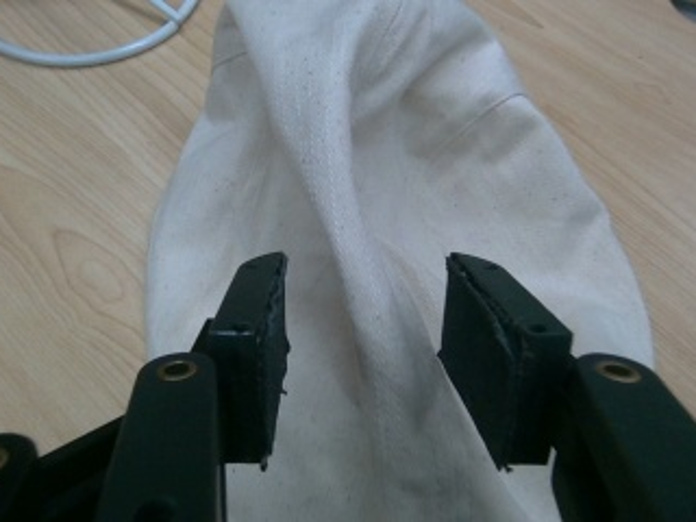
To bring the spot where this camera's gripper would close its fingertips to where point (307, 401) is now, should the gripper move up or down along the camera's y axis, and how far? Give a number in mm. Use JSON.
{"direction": "down", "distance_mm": 42}

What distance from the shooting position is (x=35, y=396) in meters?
0.17

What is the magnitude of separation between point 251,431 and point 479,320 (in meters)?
0.04

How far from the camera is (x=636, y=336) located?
198 millimetres

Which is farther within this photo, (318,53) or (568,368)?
(318,53)

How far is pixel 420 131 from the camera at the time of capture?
0.700ft

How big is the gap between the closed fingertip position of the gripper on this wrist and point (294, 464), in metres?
0.08

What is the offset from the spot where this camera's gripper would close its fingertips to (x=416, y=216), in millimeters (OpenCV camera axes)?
(27, -26, 100)

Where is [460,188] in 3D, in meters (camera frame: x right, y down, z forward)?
(0.050, -0.033, 0.217)

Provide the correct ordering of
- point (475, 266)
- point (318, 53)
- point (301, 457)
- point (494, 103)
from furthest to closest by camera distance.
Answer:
point (494, 103)
point (301, 457)
point (318, 53)
point (475, 266)

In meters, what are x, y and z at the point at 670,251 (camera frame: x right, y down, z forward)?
(0.154, -0.005, 0.232)

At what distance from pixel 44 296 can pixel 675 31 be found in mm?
379

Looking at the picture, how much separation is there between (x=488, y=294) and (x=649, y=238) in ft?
0.63

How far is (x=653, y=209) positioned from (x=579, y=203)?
0.191ft

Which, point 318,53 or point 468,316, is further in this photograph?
point 318,53

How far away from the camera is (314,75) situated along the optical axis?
0.12 meters

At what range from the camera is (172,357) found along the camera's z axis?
70 mm

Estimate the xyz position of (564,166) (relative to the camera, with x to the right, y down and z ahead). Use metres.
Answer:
(0.094, -0.041, 0.211)

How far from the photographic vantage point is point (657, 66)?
285 mm

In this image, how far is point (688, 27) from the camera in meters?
0.30

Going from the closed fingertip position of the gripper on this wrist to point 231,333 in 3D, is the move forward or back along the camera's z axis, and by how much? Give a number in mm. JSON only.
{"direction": "back", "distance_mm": 41}

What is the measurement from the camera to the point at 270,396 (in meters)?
0.08

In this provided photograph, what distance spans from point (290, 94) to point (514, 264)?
0.439ft

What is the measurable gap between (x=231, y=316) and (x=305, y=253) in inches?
3.71

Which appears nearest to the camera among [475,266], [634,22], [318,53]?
[475,266]

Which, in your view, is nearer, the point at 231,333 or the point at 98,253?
the point at 231,333

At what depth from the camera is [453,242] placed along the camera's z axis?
211 millimetres
